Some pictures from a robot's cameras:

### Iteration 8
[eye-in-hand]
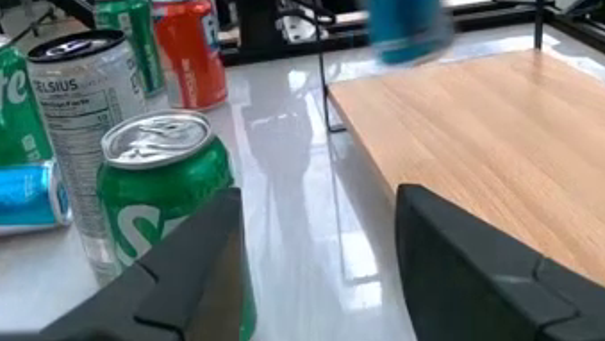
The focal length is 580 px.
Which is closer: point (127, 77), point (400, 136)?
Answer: Point (127, 77)
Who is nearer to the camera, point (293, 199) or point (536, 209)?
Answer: Point (536, 209)

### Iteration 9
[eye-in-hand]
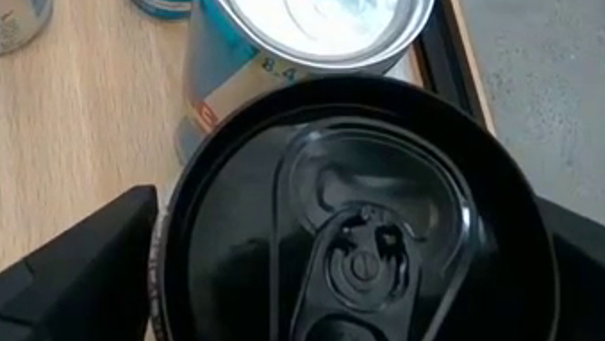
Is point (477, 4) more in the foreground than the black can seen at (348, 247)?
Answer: No
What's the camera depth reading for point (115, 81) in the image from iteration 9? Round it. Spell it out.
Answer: Twenty-four centimetres
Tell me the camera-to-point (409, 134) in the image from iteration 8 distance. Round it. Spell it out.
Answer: Forty centimetres
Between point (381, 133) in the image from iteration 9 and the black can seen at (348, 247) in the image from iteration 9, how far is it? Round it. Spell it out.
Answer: Two centimetres
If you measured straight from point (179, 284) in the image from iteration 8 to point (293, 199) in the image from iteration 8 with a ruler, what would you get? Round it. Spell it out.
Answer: Thirty-six centimetres
